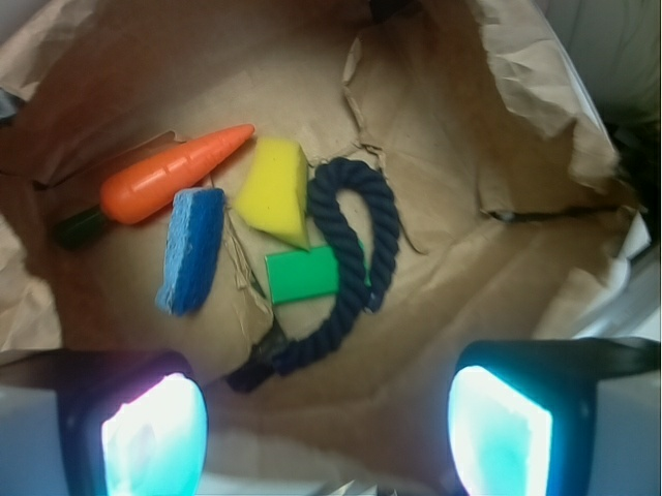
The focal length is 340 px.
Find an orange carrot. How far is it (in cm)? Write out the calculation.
Location: (134, 193)
Edge pixels: (102, 210), (250, 136)
Apparent span = √((250 − 102)² + (210 − 136)²) = 165 px
Real span ≈ 9.4 cm
Depth = focal length × real span ÷ apparent span = 340 × 9.4 ÷ 165 = 19.4 cm
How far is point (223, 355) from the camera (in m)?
0.205
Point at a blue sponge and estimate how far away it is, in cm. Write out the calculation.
Location: (197, 221)
Edge pixels: (179, 315), (203, 188)
Apparent span = √((203 − 179)² + (315 − 188)²) = 129 px
Real span ≈ 7.1 cm
Depth = focal length × real span ÷ apparent span = 340 × 7.1 ÷ 129 = 18.7 cm
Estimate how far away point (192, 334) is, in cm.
20.6
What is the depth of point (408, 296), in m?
0.217
